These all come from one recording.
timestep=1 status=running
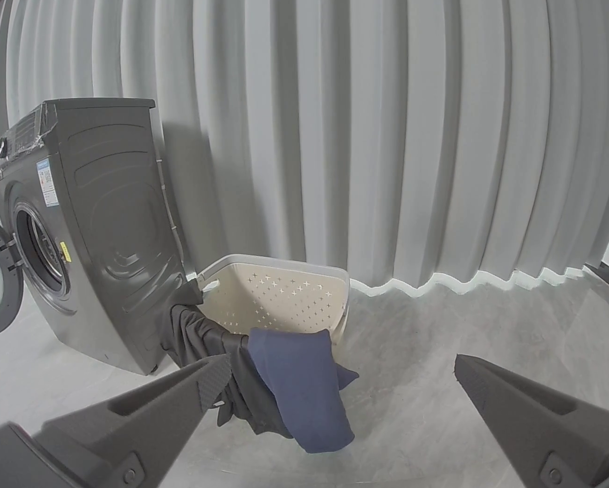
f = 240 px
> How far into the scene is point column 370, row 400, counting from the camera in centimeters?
It's 60.2 centimeters away.
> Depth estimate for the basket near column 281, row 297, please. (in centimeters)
That's 71.1 centimeters.
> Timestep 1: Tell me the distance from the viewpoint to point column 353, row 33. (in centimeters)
66.2 centimeters from the camera.
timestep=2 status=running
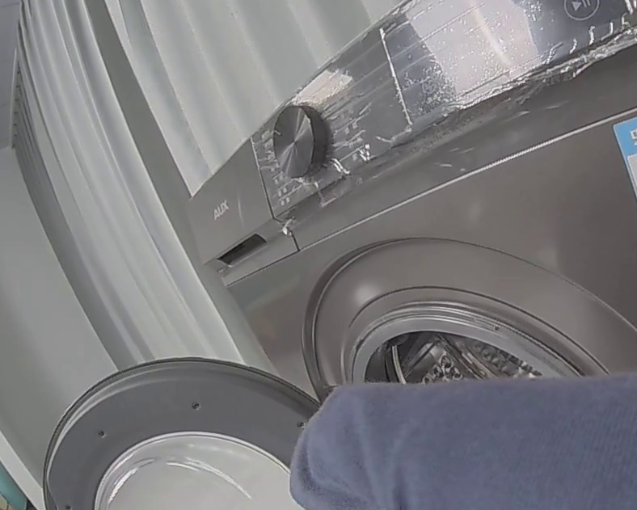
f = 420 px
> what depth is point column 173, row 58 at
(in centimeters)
That's 142.3 centimeters.
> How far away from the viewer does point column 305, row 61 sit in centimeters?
It's roughly 104.3 centimeters from the lens.
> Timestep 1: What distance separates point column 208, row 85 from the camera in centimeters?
Roughly 74.0 centimeters from the viewpoint.
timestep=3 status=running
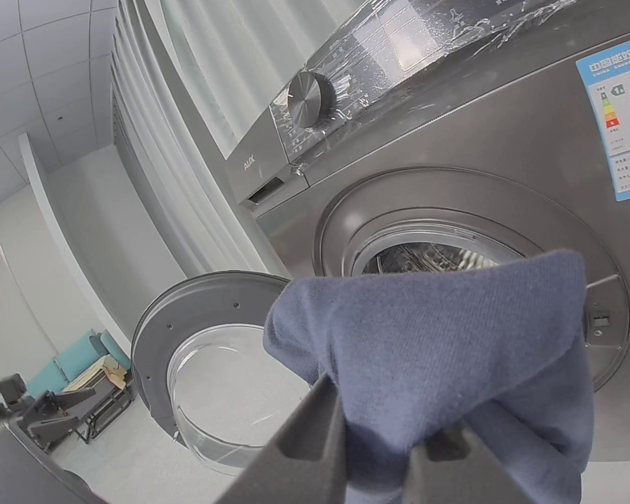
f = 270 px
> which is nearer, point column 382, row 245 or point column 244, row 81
Should be point column 382, row 245.
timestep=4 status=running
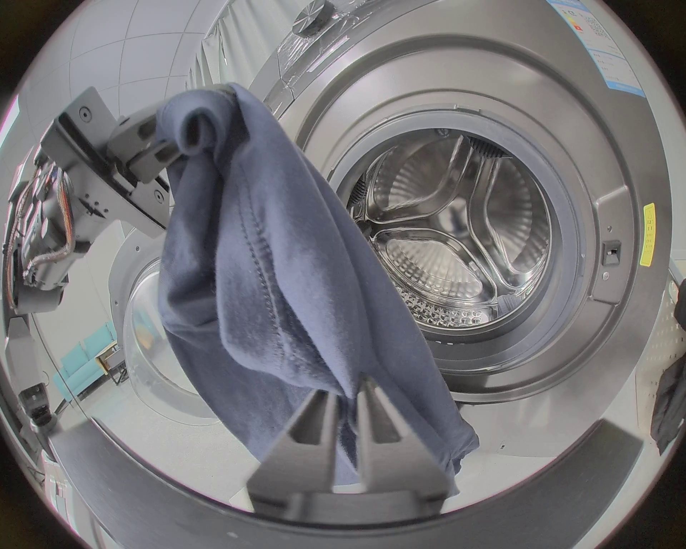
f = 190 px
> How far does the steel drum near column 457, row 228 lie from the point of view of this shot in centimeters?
I'd estimate 39.3 centimeters.
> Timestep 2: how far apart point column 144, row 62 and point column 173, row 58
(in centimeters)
It comes to 19.3 centimeters.
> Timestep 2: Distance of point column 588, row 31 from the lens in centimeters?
17.0 centimeters.
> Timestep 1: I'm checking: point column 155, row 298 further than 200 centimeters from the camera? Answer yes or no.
No.
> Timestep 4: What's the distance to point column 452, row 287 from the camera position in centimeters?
Roughly 46.4 centimeters.
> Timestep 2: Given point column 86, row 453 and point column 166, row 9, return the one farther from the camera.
Point column 166, row 9 is deeper.
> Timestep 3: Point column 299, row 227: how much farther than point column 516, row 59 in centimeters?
Close to 30.9 centimeters.
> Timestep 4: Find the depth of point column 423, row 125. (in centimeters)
Estimated at 13.0 centimeters.
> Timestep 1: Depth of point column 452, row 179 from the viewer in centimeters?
Looks like 83.1 centimeters.
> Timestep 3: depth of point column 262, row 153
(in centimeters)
That's 37.6 centimeters.
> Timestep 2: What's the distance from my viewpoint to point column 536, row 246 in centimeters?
I'd say 24.9 centimeters.
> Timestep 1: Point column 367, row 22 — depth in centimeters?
Somewhere near 61.5 centimeters.
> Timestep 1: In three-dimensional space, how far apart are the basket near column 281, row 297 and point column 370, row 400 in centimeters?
I'd say 39.8 centimeters.
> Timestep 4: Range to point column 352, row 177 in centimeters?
Depth: 21.3 centimeters.
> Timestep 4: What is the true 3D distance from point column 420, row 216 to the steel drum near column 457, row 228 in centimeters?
approx 9.8 centimeters
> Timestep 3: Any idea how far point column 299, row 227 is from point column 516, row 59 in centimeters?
It comes to 35.9 centimeters.
